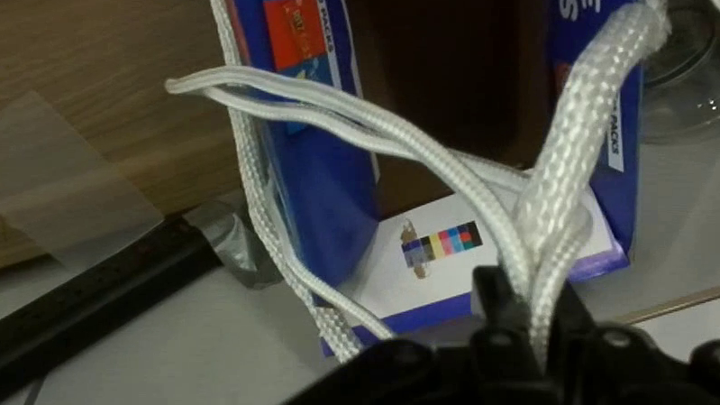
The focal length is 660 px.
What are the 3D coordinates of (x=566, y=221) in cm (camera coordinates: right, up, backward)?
(5.1, -0.5, -15.9)

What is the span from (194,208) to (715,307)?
0.38 meters

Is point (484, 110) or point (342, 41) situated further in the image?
point (484, 110)

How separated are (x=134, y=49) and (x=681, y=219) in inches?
15.41

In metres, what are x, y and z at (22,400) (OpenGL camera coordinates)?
(-0.220, -0.130, -0.445)

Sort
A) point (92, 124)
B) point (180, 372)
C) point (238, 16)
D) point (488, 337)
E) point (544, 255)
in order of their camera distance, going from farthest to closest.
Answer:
point (92, 124)
point (180, 372)
point (238, 16)
point (544, 255)
point (488, 337)

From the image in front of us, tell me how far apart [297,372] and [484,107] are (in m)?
0.26

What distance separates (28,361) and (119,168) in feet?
0.52

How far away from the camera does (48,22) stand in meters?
0.47

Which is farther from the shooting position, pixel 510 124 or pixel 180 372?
pixel 510 124

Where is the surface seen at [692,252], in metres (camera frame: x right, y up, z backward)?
(0.198, -0.030, -0.382)

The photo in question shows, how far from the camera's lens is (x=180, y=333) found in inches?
17.92

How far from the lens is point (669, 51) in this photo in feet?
1.59

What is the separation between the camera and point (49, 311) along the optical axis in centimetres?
46.8

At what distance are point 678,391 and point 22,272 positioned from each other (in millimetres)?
577

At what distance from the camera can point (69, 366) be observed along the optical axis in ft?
1.51

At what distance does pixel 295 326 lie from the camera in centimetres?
43.0

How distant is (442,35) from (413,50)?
0.02 metres

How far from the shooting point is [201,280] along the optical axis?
0.50 m

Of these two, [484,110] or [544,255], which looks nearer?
[544,255]

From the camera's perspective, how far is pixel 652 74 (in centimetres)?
47.8

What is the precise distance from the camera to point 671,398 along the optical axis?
98 millimetres

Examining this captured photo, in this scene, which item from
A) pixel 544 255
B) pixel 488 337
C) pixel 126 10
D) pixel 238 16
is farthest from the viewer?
pixel 126 10
